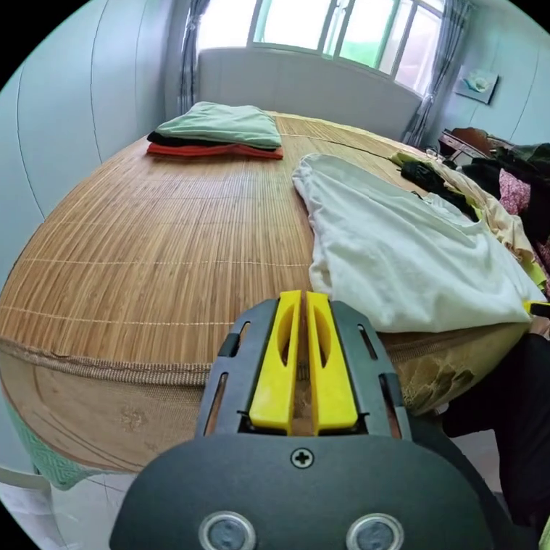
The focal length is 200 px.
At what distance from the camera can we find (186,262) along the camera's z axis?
0.617 feet

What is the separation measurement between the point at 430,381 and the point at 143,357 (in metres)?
0.260

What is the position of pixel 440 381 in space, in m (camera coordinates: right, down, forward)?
(0.179, 0.113, 0.155)

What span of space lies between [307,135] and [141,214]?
0.682m

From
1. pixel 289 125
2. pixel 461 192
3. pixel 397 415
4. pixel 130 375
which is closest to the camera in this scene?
pixel 397 415

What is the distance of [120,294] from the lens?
15.4 cm

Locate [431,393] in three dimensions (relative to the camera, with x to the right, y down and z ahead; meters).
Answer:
(0.169, 0.127, 0.155)

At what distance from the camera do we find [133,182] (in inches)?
11.53

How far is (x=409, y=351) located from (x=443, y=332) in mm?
61

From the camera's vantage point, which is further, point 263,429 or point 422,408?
point 422,408

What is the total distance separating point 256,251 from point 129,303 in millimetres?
127

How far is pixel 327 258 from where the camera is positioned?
193 mm

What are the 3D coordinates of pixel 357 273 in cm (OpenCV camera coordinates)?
(7.7, -0.3, 18.2)

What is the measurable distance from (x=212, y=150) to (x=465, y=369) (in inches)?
23.36

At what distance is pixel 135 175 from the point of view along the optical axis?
312mm

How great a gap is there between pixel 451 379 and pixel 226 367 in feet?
0.834

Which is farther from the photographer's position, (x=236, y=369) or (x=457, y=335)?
(x=457, y=335)

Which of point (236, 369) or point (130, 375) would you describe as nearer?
point (236, 369)

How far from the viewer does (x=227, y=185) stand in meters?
0.310

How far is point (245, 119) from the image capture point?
18.76 inches

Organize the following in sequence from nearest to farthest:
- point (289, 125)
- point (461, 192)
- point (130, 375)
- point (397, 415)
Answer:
point (397, 415) < point (130, 375) < point (461, 192) < point (289, 125)

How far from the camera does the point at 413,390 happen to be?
14.5 centimetres

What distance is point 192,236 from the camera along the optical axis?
21.5cm
